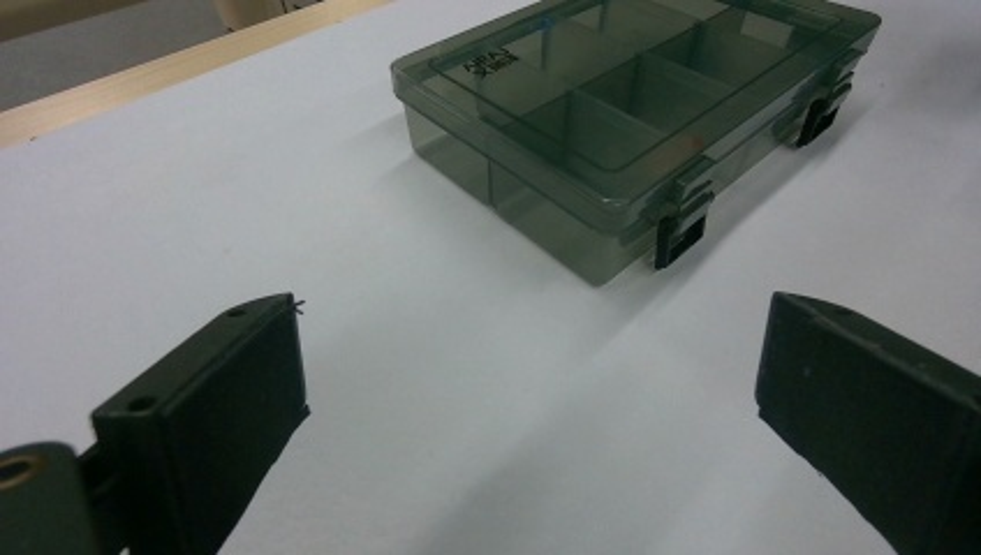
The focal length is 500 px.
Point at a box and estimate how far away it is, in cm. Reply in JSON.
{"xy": [593, 109], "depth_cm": 20.5}
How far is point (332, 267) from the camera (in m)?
0.211
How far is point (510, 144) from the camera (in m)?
0.188
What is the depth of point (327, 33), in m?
0.355
